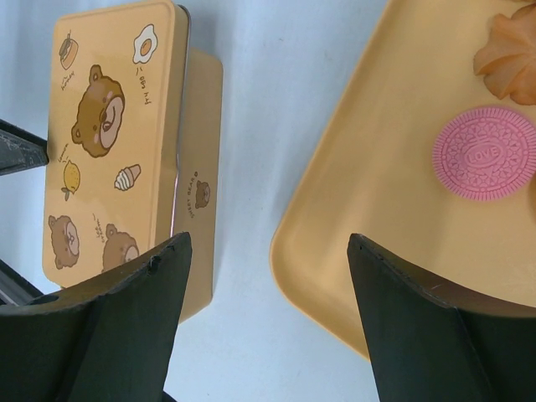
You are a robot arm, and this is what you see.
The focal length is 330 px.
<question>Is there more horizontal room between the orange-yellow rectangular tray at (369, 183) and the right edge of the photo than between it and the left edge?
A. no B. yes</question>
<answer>A</answer>
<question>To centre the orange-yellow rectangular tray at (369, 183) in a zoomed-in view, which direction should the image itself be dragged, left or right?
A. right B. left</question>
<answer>B</answer>
